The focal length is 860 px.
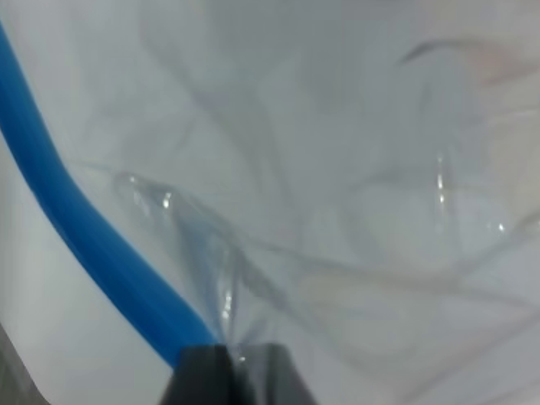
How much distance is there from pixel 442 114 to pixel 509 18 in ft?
0.126

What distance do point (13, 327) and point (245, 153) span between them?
0.268m

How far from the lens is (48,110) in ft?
1.649

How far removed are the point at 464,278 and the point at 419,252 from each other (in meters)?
0.020

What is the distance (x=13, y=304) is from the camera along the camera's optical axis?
0.563 metres

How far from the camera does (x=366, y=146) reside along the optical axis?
32.5 centimetres

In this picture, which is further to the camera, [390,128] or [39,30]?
[39,30]

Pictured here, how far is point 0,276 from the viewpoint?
57.6cm

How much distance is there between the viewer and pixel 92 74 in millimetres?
468

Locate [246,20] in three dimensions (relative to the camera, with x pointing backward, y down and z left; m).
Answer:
(-0.374, -0.078, 0.010)

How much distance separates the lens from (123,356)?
1.509 feet

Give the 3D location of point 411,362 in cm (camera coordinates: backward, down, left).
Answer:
(-31.3, 5.6, -4.9)

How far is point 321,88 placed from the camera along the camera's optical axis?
0.340m

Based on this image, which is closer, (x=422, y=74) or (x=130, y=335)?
(x=422, y=74)

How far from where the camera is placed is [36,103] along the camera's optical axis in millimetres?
511

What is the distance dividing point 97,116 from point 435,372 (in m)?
0.244

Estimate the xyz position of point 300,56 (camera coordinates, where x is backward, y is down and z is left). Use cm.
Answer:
(-34.8, -5.8, -1.2)

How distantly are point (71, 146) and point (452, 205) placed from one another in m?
0.258

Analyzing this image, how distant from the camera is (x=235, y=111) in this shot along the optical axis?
0.382 m

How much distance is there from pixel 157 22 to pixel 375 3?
143mm

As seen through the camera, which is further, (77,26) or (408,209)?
(77,26)
